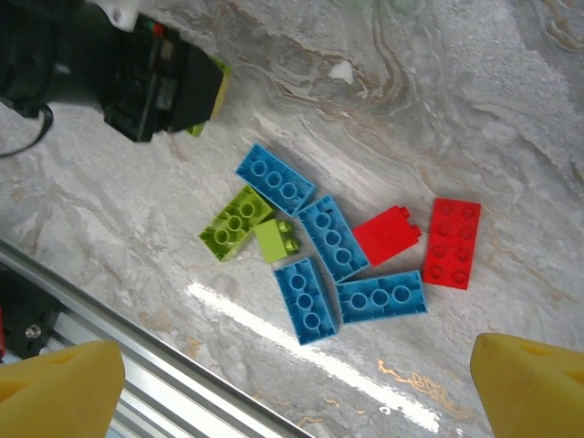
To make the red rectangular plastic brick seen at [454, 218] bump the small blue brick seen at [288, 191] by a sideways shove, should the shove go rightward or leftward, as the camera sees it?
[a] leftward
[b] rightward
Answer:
a
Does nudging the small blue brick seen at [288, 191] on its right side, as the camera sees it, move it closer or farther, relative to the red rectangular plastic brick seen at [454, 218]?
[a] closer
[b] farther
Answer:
b
